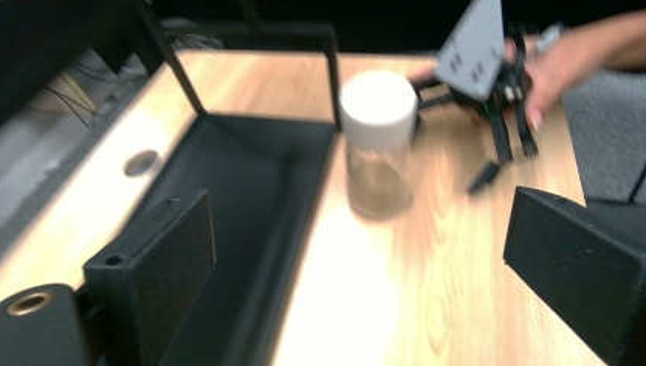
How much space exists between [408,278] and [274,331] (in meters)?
0.124

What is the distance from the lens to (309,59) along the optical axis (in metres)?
0.517

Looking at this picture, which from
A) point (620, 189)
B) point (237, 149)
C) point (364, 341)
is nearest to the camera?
point (364, 341)

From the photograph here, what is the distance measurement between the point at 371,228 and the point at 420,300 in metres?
0.080

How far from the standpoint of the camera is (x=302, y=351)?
0.273m

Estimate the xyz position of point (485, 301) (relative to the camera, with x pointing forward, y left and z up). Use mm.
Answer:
(281, -137, -100)

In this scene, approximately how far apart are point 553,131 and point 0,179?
70.34 inches

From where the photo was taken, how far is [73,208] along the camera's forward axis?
1.264 ft

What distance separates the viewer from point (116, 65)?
1.693 m

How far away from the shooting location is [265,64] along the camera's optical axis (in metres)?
0.522

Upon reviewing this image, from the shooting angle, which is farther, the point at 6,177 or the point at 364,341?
the point at 6,177

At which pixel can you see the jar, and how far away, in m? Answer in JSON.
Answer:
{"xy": [377, 152], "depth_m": 0.270}

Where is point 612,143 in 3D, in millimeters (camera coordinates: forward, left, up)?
(1133, -983, 134)

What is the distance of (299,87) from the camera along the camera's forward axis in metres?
0.478

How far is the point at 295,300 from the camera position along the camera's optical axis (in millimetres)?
297

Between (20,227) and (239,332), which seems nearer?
(239,332)

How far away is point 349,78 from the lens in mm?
489

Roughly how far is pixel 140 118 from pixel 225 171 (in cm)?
18.5
